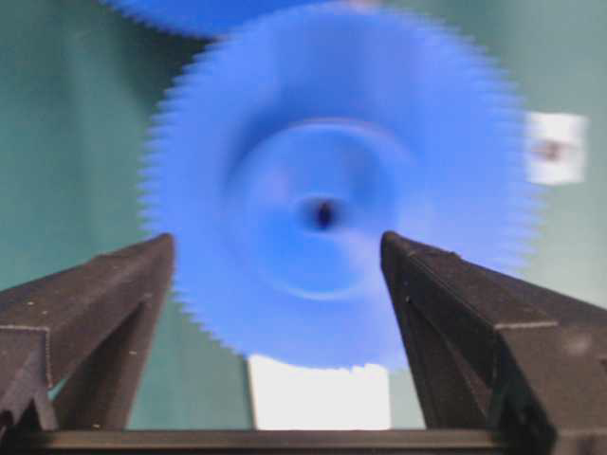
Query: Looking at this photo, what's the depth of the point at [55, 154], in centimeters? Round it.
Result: 30 cm.
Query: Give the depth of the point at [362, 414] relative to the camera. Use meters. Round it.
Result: 0.31 m.
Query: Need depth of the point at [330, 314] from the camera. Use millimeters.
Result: 241 mm.
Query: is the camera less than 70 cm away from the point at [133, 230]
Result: Yes.
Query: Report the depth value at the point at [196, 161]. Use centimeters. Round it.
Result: 23 cm.
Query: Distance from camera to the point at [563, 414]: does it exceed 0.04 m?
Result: Yes.
